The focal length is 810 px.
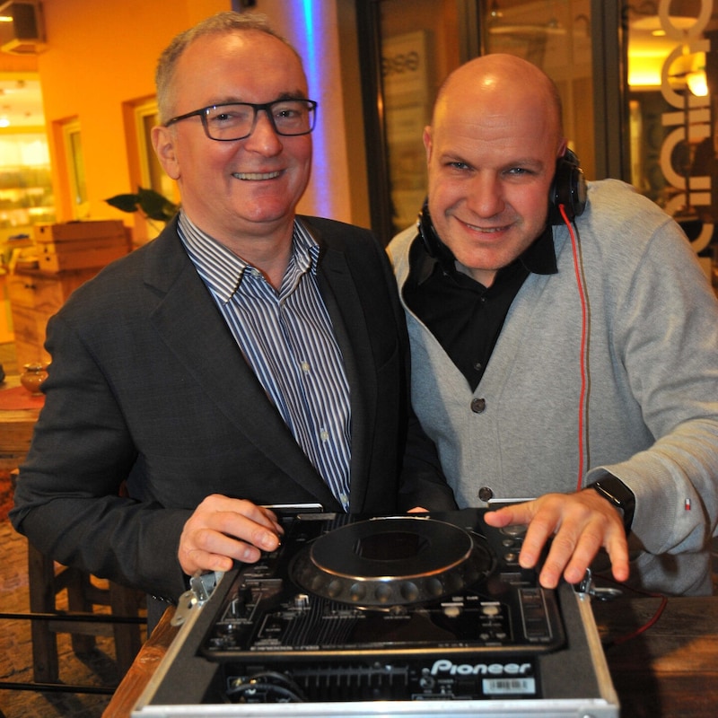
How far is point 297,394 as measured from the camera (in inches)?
55.8

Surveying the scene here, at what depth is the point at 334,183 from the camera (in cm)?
548

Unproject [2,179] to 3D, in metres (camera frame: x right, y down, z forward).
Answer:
(-4.19, -2.11, 9.55)

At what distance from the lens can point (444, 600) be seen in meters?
0.73

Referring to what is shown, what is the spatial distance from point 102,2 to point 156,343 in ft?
22.9

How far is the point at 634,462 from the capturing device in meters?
1.14

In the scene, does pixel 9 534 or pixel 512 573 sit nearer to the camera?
pixel 512 573

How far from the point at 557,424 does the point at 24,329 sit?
22.1 feet

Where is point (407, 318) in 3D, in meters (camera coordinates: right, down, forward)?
(0.10, -0.08, 1.68)

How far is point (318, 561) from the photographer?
805mm

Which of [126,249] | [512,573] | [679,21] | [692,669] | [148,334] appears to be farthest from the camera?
[126,249]

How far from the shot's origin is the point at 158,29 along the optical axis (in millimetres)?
6680

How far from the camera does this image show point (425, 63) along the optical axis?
5270 millimetres

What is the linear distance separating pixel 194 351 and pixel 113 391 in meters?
0.14

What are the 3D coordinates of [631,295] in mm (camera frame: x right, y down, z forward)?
(477, -111, 1425)

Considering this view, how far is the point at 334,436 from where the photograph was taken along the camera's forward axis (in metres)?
1.43

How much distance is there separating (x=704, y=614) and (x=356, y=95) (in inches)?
194

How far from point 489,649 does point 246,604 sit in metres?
0.24

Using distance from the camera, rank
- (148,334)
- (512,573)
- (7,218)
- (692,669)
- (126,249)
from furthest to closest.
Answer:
1. (7,218)
2. (126,249)
3. (148,334)
4. (692,669)
5. (512,573)

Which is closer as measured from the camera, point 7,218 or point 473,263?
point 473,263

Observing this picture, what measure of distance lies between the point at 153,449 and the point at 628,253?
2.92 feet

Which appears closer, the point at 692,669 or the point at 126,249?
the point at 692,669

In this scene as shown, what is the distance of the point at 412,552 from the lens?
0.81 m
